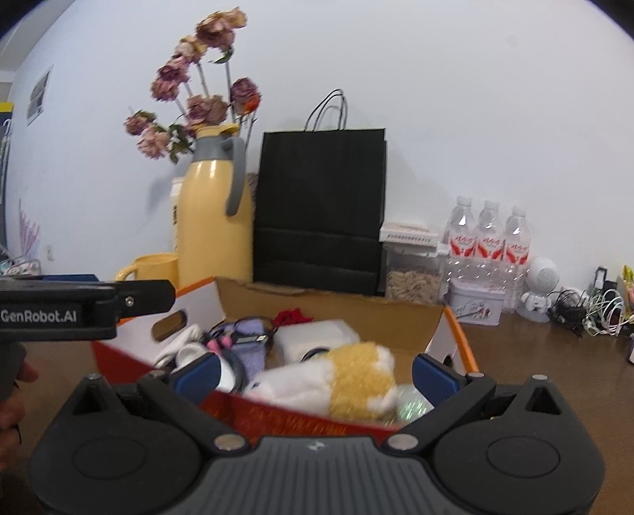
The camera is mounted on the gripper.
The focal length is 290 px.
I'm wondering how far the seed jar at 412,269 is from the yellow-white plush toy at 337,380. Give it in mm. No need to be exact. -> Taking depth into account, the yellow-white plush toy at 337,380 and the seed jar at 412,269 are 357 millimeters apart.
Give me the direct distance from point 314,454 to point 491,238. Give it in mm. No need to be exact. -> The real-world distance between point 314,454 and point 491,238 is approximately 594 millimeters.
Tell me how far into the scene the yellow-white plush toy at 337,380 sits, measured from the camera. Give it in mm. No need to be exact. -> The image puts the yellow-white plush toy at 337,380 at a depth of 190 millimeters.
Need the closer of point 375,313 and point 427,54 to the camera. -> When point 375,313 and point 427,54 are compared by distance to the camera, the closer is point 375,313.
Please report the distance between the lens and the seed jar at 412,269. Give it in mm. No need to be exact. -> The z-distance from the camera to the seed jar at 412,269 is 499 millimeters.
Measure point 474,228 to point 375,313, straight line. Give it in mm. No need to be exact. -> The segment joining point 474,228 and point 375,313 has a length of 339 millimeters.
